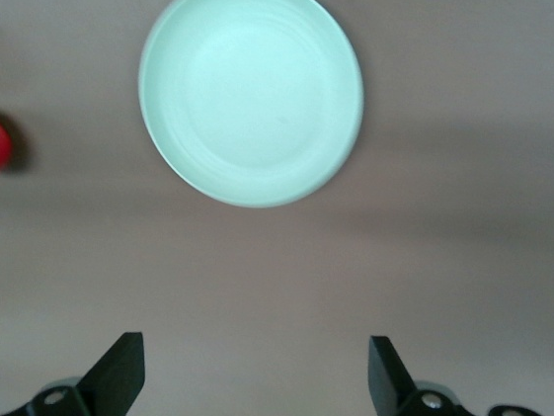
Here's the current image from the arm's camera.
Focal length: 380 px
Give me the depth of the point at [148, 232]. ~489 millimeters
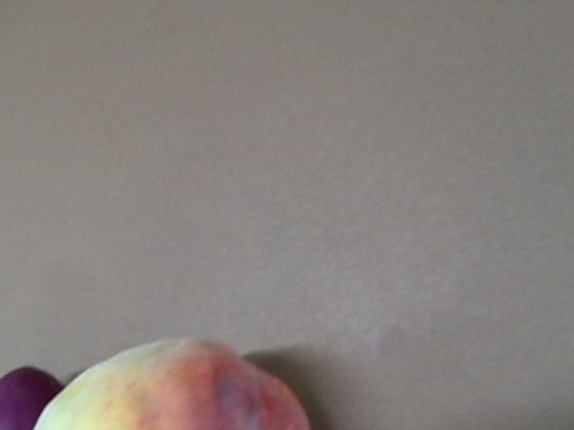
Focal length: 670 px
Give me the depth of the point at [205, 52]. ~221 millimeters
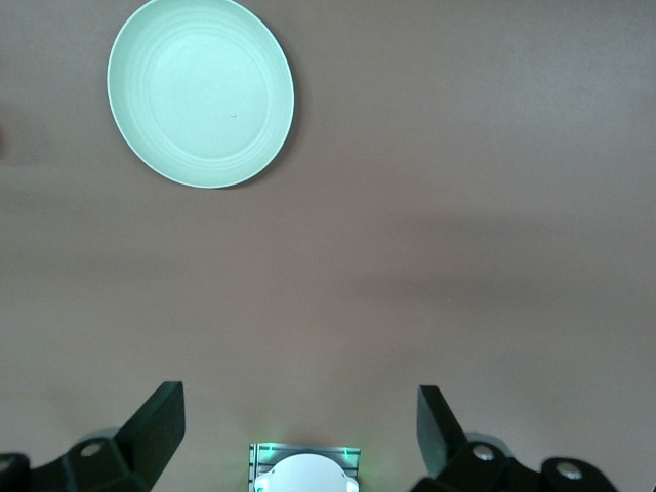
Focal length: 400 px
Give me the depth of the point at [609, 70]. ~510 millimeters
